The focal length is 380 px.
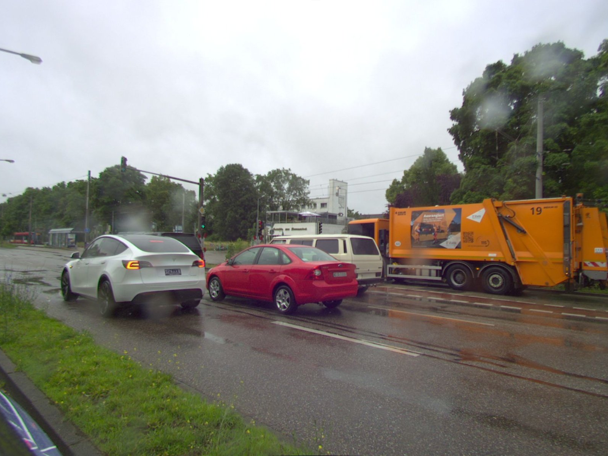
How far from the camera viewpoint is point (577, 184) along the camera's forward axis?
26707 mm

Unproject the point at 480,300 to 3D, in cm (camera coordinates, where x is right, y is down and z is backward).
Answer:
(625, 249, -1318)

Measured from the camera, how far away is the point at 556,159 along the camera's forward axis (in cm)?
2366

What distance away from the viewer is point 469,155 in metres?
35.4

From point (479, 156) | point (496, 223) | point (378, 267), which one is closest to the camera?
point (378, 267)

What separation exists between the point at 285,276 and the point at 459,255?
28.2ft

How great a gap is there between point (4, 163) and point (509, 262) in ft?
174

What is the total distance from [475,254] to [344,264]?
7.65m

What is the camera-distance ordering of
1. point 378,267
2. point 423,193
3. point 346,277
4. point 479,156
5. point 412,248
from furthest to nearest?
point 423,193
point 479,156
point 412,248
point 378,267
point 346,277

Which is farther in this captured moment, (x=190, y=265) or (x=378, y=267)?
(x=378, y=267)

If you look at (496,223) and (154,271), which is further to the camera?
(496,223)

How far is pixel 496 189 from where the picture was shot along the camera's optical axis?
26575 millimetres

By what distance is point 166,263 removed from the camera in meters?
7.12

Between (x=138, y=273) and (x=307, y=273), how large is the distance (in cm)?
314

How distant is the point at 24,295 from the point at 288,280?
192 inches

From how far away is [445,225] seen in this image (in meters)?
14.4

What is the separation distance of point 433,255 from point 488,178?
1946 centimetres

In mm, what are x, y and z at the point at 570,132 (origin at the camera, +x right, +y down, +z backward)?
(17604, -6102, -24399)

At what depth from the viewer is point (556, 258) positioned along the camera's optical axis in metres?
11.9

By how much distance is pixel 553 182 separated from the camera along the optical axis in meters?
24.2

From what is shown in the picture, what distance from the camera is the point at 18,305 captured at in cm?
750

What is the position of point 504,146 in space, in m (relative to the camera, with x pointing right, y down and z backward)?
(15.61, -6.17, -28.93)

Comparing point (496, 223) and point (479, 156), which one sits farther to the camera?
point (479, 156)
